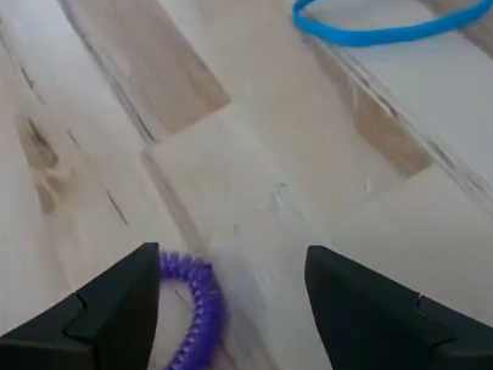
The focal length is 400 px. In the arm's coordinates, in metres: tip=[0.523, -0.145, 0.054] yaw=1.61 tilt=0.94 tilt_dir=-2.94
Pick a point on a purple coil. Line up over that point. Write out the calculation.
Purple coil: pixel (183, 268)
Going straight down, the gripper lands at: (244, 294)
Error right in the image ≈ -0.019 m
Error up in the image ≈ 0.008 m
Image right, in the arm's axes = (cos(yaw), sin(yaw)) = (cos(1.61), sin(1.61)) = (-0.039, 0.999)
Image up, in the arm's axes = (-sin(yaw), cos(yaw)) = (-0.999, -0.039)
Move = error right * image right + error up * image up = -0.019 * (-0.039, 0.999) + 0.008 * (-0.999, -0.039) = (-0.007, -0.019) m
Target = tip + move = (0.523, -0.145) + (-0.007, -0.019) = (0.516, -0.164) m
Distance to move = sqrt((-0.007)^2 + (-0.019)^2) = 0.02025 m
Lined up before moving (within 0.02 m)? 0.02025 >= 0.02, so no
